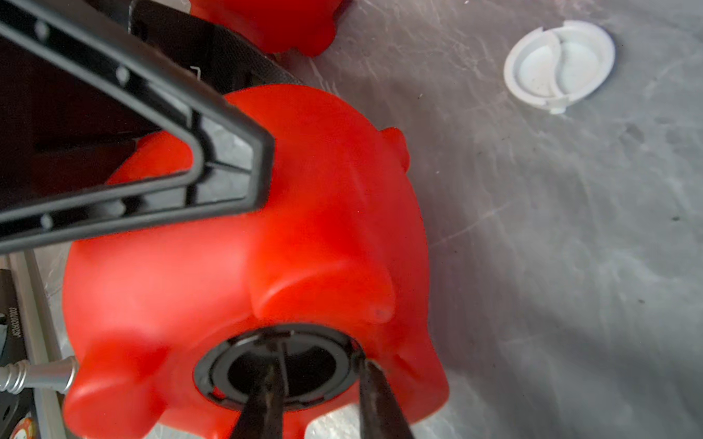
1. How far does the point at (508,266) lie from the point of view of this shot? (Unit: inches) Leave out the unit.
5.4
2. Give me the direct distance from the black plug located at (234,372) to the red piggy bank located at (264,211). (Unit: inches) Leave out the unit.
1.7
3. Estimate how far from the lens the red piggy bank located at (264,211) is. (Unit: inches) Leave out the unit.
3.0
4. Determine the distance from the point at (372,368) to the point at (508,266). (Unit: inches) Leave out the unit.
2.8
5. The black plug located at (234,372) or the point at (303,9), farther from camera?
point at (303,9)
